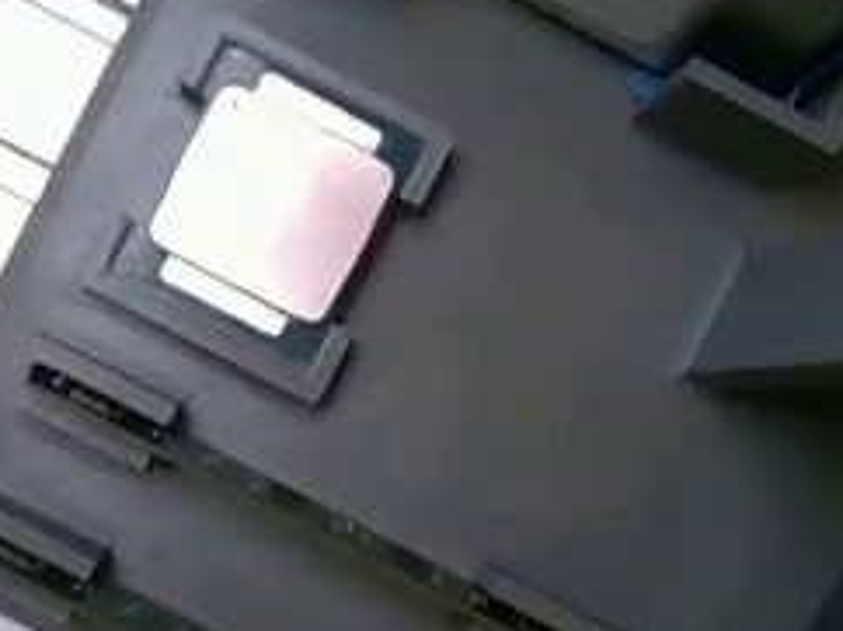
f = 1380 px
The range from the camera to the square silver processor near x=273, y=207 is 11 inches.
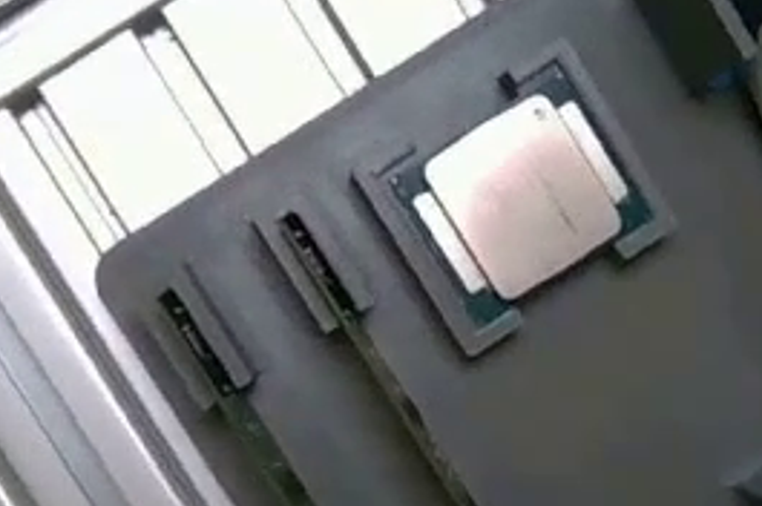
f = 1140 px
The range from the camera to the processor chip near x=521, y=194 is 11 inches.
